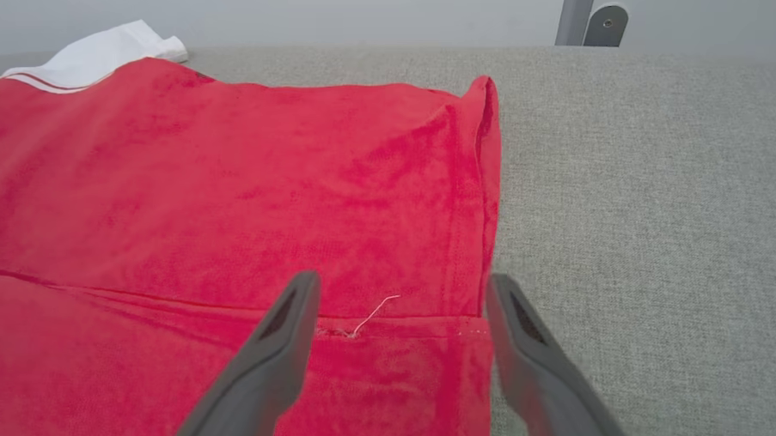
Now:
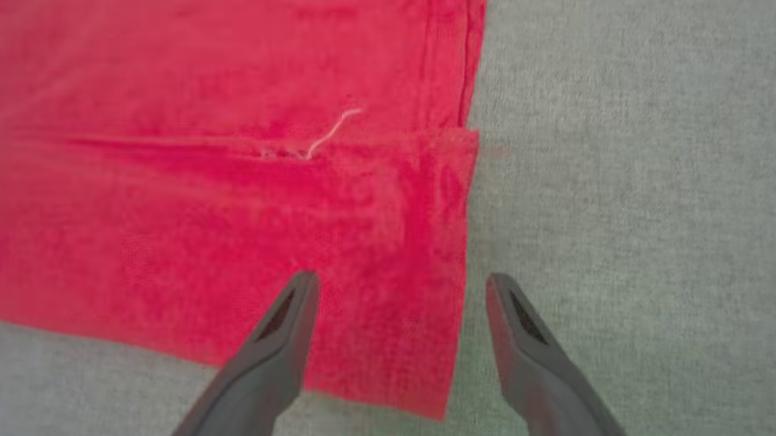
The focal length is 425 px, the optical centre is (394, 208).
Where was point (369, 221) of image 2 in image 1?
[405, 395]
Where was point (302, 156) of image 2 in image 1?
[349, 335]
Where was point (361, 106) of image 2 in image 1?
[396, 283]
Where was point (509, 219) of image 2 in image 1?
hidden
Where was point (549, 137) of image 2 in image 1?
[556, 318]
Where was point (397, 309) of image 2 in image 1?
out of view
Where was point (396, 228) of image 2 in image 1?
[425, 401]
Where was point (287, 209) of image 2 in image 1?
[330, 377]
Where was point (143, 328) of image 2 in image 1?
out of view
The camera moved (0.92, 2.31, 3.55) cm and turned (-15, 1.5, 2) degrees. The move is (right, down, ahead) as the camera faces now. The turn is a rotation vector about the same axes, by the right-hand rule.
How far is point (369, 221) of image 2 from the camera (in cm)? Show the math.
Same point in image 1: (405, 395)
Lens distortion: small
With the camera's turn undone = (405, 395) rotated by (15, -1.5, -2) degrees = (398, 273)
Parallax in y = 273 - 221 = 52 px
Pixels from centre = 273 - 208 = 65 px
Depth = (focal length * move down - pixels from centre * move ahead) / parallax = (425 * 2.31 - 65 * 3.55) / 52 = (981.75 - 230.75) / 52 = 751 / 52 = 14.4 cm
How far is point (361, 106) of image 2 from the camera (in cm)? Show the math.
Same point in image 1: (396, 283)
Lens distortion: small
With the camera's turn undone = (396, 283) rotated by (15, -1.5, -2) degrees = (386, 171)
Parallax in y = 171 - 106 = 65 px
Pixels from centre = 171 - 208 = -37 px
Depth = (focal length * move down - pixels from centre * move ahead) / parallax = (425 * 2.31 - (-37) * 3.55) / 65 = (981.75 - (-131.35)) / 65 = 1113.1 / 65 = 17.1 cm
